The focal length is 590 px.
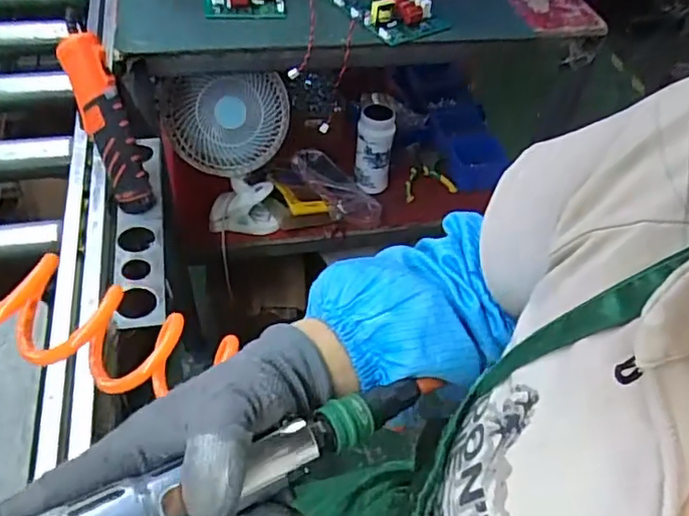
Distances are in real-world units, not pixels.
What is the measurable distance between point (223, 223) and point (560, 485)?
944mm

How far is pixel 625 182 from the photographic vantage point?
244mm

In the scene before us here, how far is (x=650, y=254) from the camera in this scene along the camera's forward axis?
0.743ft

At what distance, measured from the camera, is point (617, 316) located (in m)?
0.227

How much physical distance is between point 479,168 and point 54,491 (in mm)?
1121

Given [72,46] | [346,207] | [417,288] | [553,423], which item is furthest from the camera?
[346,207]

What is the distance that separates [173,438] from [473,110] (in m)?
1.174

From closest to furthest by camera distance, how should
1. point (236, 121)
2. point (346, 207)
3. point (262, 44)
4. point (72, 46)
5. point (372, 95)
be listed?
point (72, 46) < point (262, 44) < point (236, 121) < point (346, 207) < point (372, 95)

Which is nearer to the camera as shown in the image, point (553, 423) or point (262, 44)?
point (553, 423)

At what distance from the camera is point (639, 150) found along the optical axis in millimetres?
242

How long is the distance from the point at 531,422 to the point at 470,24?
776mm

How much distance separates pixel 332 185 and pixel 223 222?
0.217 m

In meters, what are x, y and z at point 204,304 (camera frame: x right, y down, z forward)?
(-0.284, 0.095, 1.197)

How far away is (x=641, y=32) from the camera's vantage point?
2429 millimetres

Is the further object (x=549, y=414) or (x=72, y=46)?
(x=72, y=46)

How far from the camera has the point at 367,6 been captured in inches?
34.68

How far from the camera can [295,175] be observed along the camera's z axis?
3.774ft

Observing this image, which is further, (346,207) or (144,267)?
(346,207)

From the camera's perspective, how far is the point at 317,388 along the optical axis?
1.073 ft

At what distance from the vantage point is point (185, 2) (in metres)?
0.856

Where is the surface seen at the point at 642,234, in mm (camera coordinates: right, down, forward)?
(116, -9, 230)

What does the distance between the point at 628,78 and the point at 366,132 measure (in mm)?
1666

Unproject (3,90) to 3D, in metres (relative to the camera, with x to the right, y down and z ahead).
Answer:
(-0.445, -0.218, 0.770)
